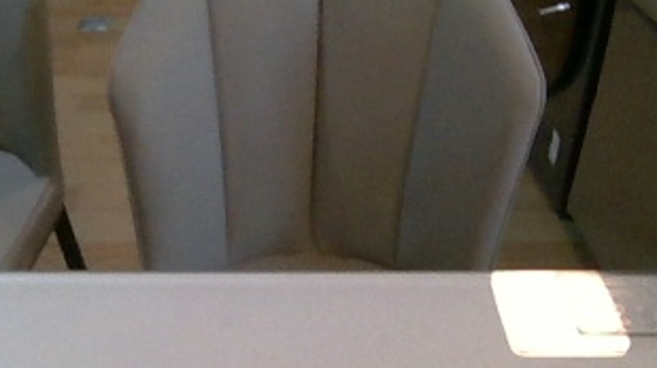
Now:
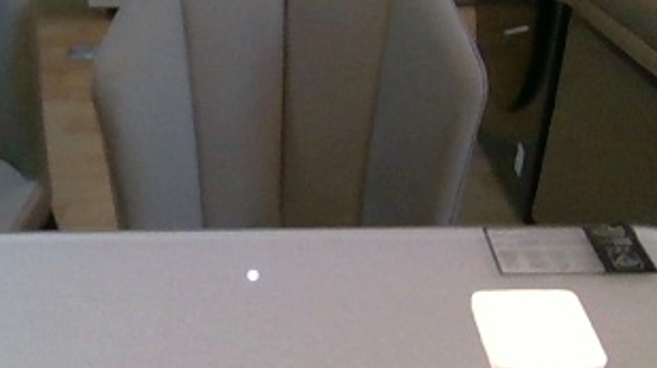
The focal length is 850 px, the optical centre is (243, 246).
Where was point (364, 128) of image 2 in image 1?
[406, 135]
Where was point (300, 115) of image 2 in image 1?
[336, 120]
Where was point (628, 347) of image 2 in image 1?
out of view
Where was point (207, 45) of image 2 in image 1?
[235, 43]
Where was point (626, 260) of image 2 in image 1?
out of view
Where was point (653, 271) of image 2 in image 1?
out of view
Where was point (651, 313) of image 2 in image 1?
out of view
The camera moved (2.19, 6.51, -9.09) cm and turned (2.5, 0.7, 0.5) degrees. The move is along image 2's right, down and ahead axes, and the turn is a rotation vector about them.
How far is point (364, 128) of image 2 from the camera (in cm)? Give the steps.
Same point in image 1: (406, 135)
Lens distortion: small
Without the rotation = (406, 135) rotated by (-2.5, -0.7, -0.5) degrees = (394, 171)
Parallax in y = 171 - 128 = 43 px
Pixels from centre = 171 - 246 = -75 px
Depth = (focal length * move down - pixels from centre * move ahead) / parallax = (850 * 6.51 - (-75) * (-9.09)) / 43 = (5533.5 - 681.75) / 43 = 4851.75 / 43 = 112.8 cm
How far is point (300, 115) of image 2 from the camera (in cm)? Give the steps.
Same point in image 1: (336, 120)
Lens distortion: small
Without the rotation = (336, 120) rotated by (-2.5, -0.7, -0.5) degrees = (324, 157)
Parallax in y = 157 - 115 = 42 px
Pixels from centre = 157 - 246 = -89 px
Depth = (focal length * move down - pixels from centre * move ahead) / parallax = (850 * 6.51 - (-89) * (-9.09)) / 42 = (5533.5 - 809.01) / 42 = 4724.49 / 42 = 112.5 cm
